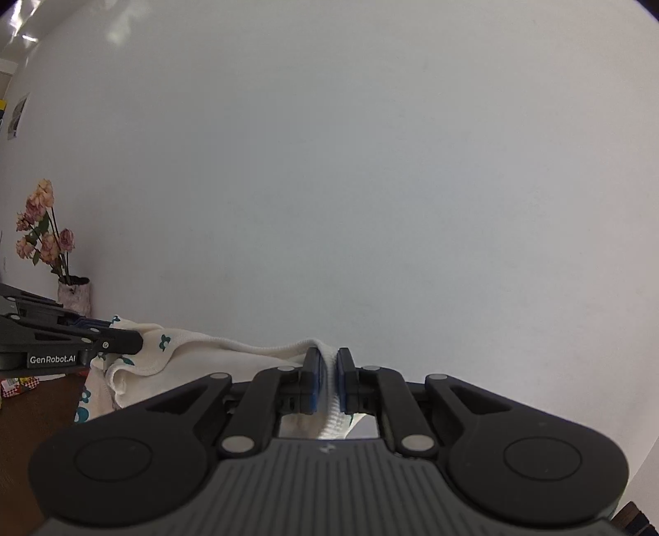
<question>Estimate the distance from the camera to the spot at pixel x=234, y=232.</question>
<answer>65.8 centimetres</answer>
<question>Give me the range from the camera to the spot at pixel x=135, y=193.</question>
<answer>72.4 centimetres</answer>
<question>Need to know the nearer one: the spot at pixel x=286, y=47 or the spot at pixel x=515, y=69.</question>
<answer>the spot at pixel x=515, y=69</answer>
